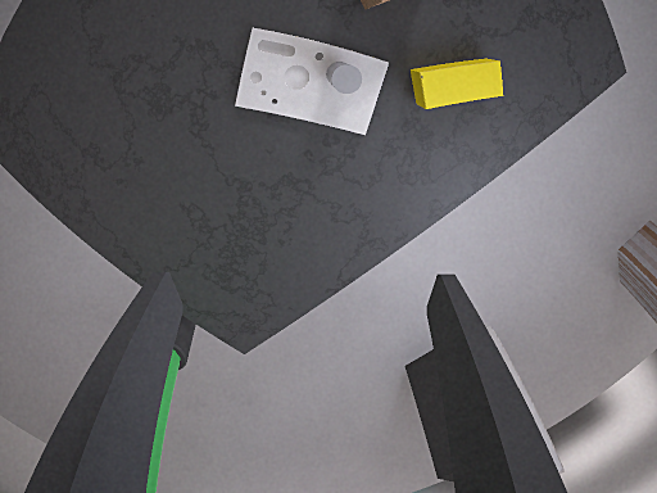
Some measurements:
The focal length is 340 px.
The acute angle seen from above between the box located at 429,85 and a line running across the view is 14 degrees.
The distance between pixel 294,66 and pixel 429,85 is 0.129 m.
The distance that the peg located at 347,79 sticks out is 0.051 m.
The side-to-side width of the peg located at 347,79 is 0.025 m.
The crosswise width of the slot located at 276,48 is 0.011 m.
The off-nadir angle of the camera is 34 degrees.
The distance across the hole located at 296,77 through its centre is 0.024 m.
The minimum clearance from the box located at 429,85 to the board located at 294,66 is 0.025 m.
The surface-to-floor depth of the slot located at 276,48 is 0.005 m.
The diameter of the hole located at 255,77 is 0.012 m.
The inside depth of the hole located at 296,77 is 0.003 m.
